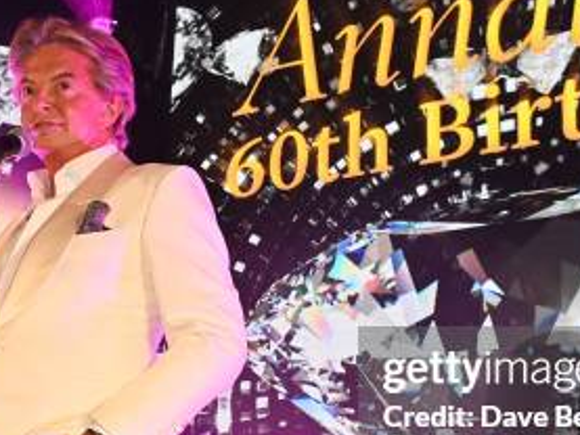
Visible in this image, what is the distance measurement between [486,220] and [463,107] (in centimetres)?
32

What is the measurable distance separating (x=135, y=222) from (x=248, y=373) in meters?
1.46

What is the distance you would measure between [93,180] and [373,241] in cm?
132

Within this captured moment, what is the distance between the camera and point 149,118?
3369mm

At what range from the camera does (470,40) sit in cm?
290

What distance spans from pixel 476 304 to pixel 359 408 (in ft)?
1.28

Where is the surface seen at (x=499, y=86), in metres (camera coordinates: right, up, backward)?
(0.53, 0.33, -2.83)

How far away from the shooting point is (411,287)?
2766mm

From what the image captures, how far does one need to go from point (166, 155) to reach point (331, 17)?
0.63m

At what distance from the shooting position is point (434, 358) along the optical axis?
268 cm

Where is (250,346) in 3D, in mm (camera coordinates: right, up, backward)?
(-106, -344, -2941)

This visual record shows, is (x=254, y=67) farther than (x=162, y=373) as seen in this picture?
Yes

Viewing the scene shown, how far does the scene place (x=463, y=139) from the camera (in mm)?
2834

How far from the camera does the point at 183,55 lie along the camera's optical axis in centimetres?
333

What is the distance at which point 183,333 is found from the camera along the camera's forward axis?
1435 mm

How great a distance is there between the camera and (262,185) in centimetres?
310

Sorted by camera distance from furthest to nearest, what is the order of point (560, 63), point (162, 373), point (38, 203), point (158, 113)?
point (158, 113) > point (560, 63) > point (38, 203) > point (162, 373)

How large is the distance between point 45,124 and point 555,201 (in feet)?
4.60

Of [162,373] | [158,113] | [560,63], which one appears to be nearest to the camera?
[162,373]

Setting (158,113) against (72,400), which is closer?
(72,400)

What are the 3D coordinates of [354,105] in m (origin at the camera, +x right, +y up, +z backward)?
(0.18, 0.30, -3.02)

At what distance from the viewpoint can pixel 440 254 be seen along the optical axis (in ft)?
9.04

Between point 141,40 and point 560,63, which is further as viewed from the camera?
point 141,40
